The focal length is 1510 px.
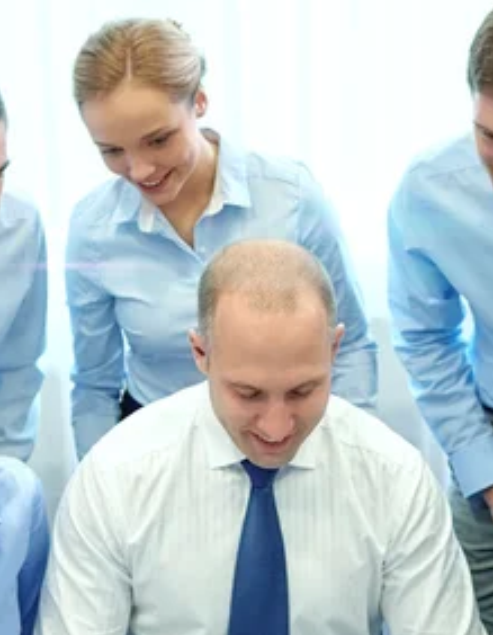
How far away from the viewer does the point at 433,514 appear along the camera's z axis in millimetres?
1860

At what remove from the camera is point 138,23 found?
2217mm

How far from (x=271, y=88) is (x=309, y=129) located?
0.37 feet

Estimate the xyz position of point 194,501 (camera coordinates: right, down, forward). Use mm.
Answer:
(-64, 228, 1859)

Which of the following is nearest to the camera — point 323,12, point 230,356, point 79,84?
point 230,356

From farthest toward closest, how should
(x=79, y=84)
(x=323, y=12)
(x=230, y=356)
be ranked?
(x=323, y=12) → (x=79, y=84) → (x=230, y=356)

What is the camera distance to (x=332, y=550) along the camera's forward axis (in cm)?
185

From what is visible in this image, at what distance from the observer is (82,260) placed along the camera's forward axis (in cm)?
245

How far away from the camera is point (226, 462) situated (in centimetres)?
185

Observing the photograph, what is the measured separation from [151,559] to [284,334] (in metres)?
0.34

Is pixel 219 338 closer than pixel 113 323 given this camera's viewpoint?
Yes

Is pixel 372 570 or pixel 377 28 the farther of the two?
pixel 377 28

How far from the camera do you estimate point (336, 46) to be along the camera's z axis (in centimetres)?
304

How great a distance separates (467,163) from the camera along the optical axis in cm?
241

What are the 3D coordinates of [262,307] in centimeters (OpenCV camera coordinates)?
(2, -1, 173)

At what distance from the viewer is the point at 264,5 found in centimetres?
304

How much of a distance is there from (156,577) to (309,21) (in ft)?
4.99

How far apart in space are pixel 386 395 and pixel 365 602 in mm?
1258

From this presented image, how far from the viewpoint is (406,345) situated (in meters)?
2.56

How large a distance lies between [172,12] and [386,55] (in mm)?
435

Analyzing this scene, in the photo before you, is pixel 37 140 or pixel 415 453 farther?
pixel 37 140

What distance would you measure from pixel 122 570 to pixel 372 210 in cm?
144

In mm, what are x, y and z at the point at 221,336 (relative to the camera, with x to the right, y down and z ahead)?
(-29, 22, 1756)
